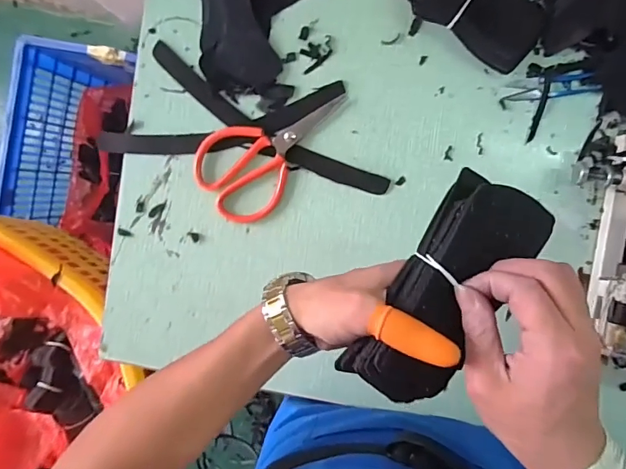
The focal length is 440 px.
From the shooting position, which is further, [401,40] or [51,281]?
[51,281]

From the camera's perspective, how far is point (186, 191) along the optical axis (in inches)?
20.37

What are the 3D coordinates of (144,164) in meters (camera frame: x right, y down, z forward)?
(-0.196, -0.083, 0.518)

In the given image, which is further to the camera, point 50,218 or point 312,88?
point 50,218

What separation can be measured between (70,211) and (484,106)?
970mm

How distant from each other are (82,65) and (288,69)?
2.528 ft

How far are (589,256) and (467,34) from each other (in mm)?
273

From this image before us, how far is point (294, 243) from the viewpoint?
0.513 meters

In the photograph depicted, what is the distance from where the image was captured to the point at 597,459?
0.803 feet

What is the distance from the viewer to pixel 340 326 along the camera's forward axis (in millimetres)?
280

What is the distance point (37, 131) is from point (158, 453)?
2.924 ft

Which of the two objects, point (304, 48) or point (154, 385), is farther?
point (304, 48)

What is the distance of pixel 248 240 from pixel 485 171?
0.913ft

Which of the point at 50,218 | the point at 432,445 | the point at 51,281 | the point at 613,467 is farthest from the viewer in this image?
the point at 50,218

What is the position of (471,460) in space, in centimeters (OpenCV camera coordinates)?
(13.2, 18.8, 36.8)

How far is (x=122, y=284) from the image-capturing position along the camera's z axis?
1.735 feet

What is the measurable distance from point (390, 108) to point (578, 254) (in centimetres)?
26.2

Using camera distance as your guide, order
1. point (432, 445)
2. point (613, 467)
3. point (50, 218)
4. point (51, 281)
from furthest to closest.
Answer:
point (50, 218) → point (51, 281) → point (432, 445) → point (613, 467)

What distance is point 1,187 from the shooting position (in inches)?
35.78

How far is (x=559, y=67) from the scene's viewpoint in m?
0.466

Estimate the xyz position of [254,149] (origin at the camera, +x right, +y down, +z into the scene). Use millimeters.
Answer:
(-66, -98, 503)

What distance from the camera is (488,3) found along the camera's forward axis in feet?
1.466

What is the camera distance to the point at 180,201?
52.0 centimetres
